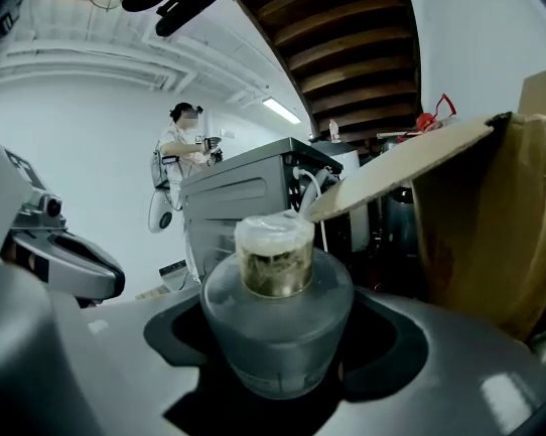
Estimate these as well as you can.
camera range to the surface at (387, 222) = 96.3 centimeters.
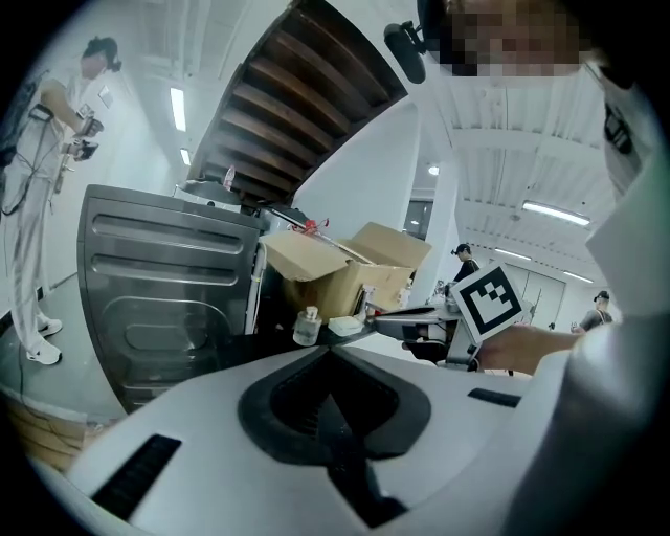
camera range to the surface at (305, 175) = 196.7 centimeters.
